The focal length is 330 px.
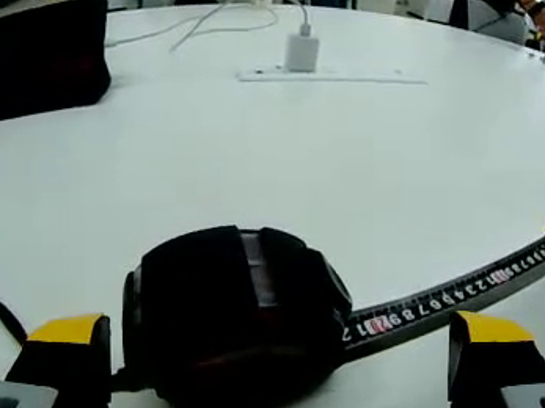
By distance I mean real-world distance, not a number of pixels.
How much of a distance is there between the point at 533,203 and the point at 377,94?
25.1 cm

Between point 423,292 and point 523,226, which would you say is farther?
point 523,226

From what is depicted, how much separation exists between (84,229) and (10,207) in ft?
0.300

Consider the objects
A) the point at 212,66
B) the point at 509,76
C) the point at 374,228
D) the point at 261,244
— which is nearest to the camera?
the point at 261,244

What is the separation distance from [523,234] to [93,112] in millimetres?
471

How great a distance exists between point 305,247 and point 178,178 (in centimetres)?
17.9

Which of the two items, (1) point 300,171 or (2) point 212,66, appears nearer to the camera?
(1) point 300,171

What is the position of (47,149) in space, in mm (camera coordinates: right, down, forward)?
(-235, -49, 286)

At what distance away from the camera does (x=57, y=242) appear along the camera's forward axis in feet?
0.683

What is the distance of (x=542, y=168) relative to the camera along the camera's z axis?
1.051 feet

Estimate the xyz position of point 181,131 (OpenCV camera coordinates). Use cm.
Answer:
(-9.3, -7.2, 32.1)

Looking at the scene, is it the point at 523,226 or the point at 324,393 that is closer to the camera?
the point at 324,393

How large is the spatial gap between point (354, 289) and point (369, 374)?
5.7 cm

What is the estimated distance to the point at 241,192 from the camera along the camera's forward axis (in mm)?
260

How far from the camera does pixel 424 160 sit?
12.14 inches

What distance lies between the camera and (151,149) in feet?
0.965

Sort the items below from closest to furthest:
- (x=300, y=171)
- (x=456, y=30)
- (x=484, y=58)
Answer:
(x=300, y=171)
(x=484, y=58)
(x=456, y=30)

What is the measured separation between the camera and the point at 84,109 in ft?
1.139

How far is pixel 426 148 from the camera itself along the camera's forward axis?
32.6cm

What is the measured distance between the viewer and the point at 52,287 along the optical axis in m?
0.181

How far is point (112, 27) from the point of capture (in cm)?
65.5

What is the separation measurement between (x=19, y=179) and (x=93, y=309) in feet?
0.573

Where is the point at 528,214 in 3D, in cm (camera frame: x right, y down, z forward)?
(24.9, 1.8, 25.5)
